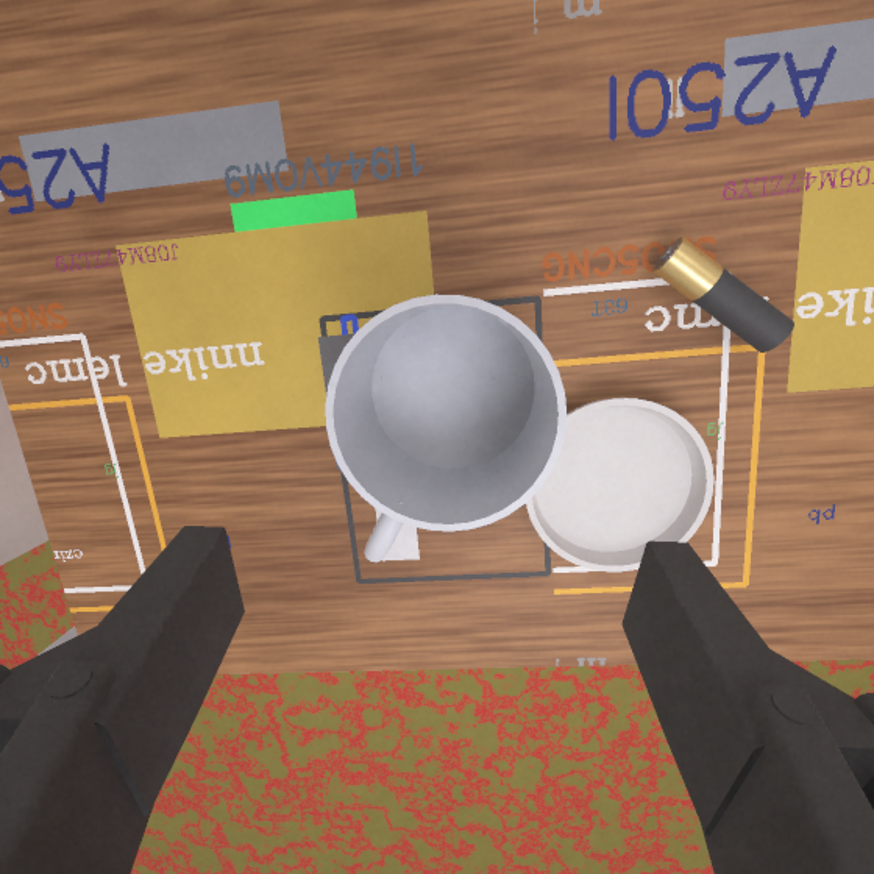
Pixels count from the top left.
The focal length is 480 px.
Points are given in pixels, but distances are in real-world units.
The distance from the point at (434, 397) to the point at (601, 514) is 4 inches.
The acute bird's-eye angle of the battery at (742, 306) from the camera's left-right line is 35 deg.
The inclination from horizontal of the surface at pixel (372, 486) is 89 deg.
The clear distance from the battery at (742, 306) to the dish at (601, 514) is 2 inches.
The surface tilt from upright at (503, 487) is 0 deg.
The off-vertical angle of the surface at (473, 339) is 90 deg.
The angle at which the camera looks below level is 75 deg.
